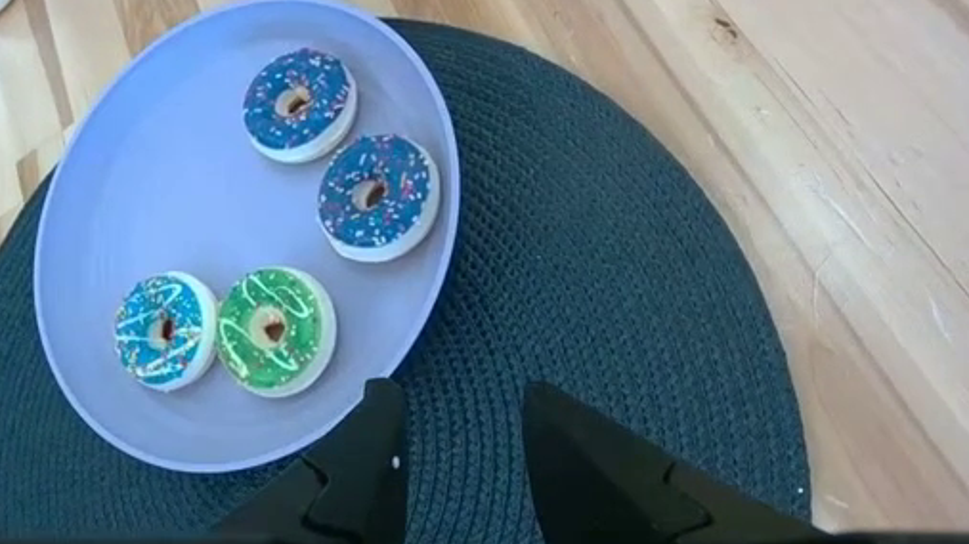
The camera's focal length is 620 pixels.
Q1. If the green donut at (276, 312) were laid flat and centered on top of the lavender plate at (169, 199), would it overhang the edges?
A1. no

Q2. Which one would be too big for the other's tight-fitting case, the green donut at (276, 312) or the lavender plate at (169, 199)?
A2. the lavender plate

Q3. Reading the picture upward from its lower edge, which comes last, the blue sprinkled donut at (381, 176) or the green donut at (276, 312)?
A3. the blue sprinkled donut

